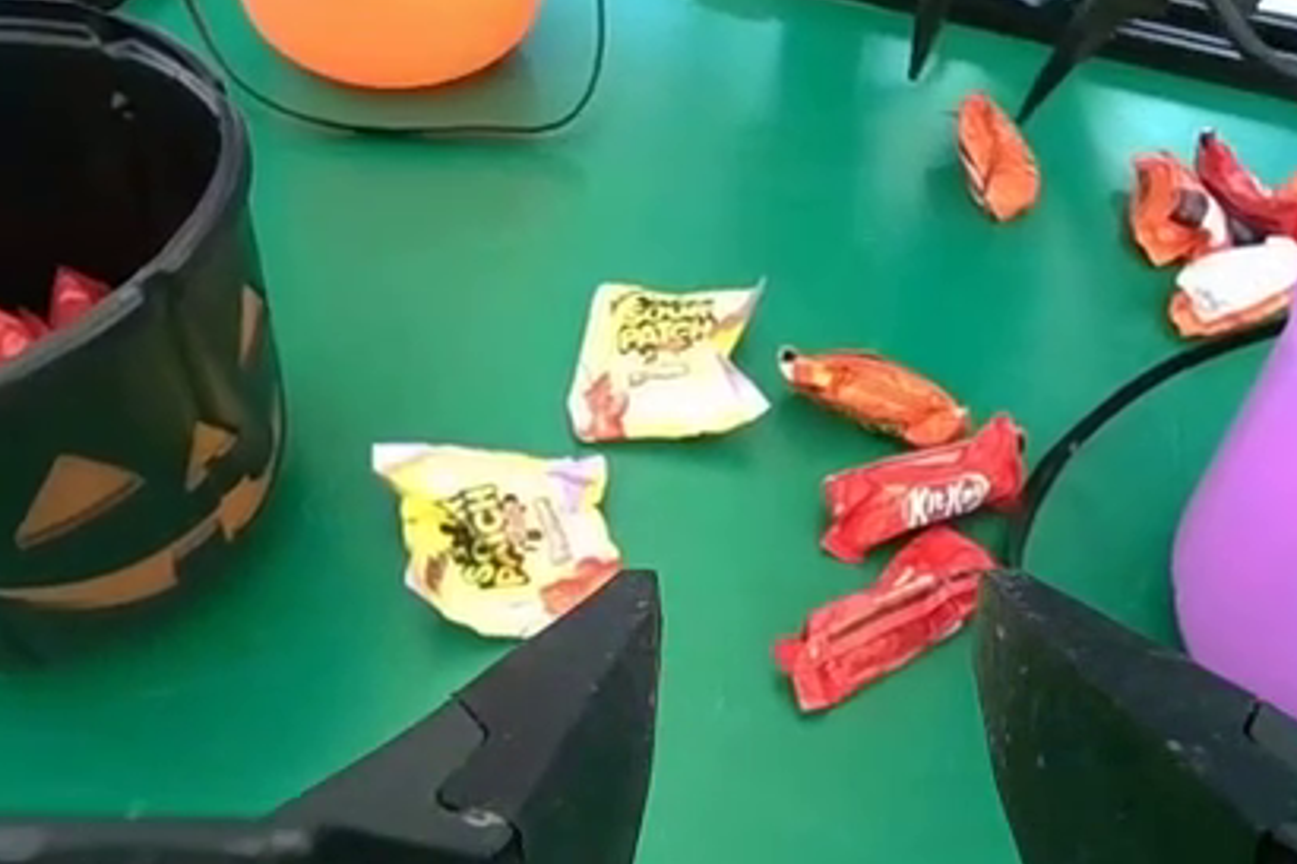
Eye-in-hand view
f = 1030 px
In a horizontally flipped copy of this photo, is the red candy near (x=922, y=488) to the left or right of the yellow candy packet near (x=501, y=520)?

Left.

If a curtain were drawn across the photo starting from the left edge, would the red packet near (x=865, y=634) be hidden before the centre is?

No.

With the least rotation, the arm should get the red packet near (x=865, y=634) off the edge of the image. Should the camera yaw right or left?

Left.

